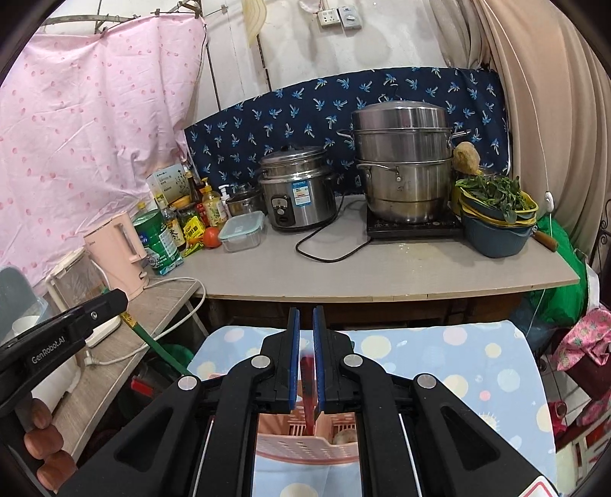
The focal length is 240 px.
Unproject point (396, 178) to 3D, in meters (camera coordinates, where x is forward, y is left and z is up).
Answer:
(0.528, -0.218, 0.191)

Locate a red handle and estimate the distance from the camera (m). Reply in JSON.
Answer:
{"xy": [307, 386], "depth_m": 0.109}

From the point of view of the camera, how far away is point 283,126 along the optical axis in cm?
86.8

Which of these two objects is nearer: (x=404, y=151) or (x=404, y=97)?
(x=404, y=151)

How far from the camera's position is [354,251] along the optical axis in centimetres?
61.0

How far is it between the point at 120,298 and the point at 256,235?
2.010ft

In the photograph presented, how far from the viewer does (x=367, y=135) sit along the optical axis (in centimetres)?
53.2

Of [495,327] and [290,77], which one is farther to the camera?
[290,77]

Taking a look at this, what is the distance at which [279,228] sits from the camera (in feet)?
2.625

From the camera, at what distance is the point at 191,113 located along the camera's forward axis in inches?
38.06

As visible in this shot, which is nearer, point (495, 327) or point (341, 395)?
point (341, 395)

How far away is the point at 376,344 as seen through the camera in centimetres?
39.4

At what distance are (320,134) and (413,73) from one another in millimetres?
464

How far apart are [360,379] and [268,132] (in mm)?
1019

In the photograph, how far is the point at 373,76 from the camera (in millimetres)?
673

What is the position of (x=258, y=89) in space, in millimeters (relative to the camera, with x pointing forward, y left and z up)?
(884, 227, 779)

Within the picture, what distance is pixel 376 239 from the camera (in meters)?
0.654

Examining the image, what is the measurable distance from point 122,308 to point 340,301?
0.409m
